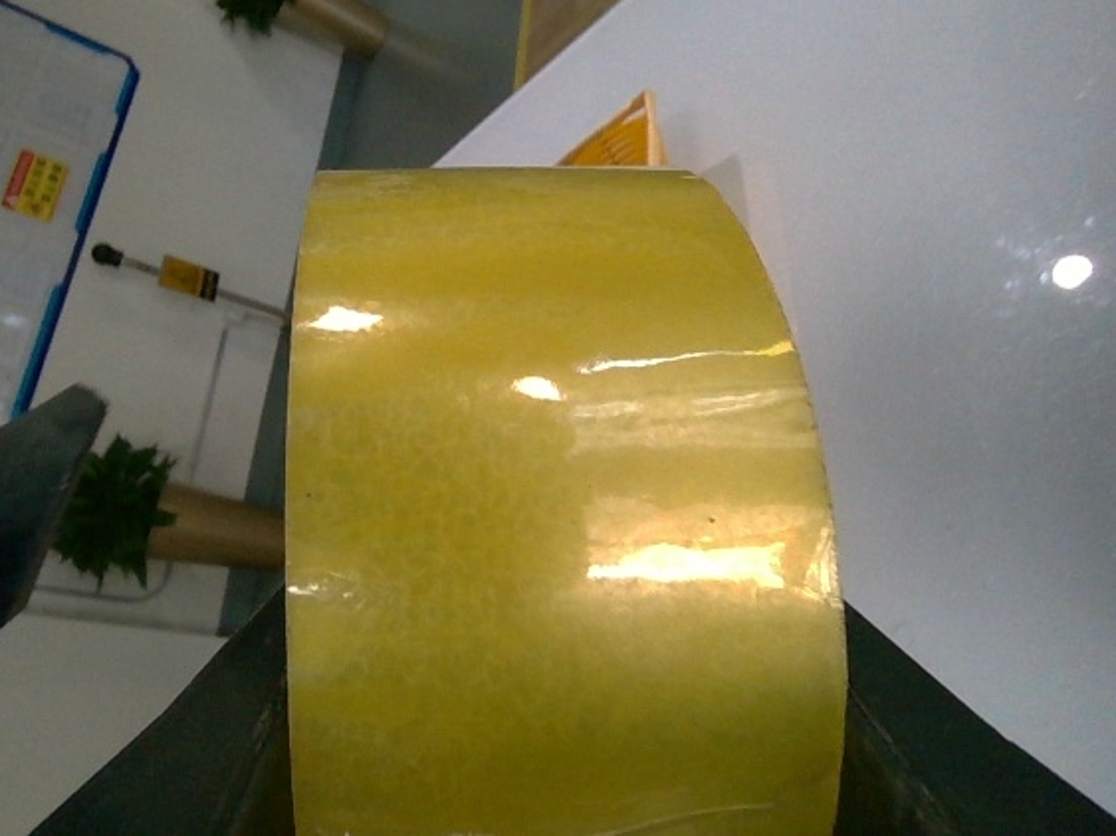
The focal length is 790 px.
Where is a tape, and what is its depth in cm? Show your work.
Pixel: (561, 520)
Endpoints: (286, 502), (829, 502)
Span in pixels = 829 - 286 = 543 px
Physical span ≈ 4.7 cm
Distance = focal length * physical span / span in pixels = 790 * 4.7 / 543 = 6.8 cm
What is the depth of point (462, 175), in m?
0.090
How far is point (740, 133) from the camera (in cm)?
54.4
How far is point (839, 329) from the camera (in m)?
0.435
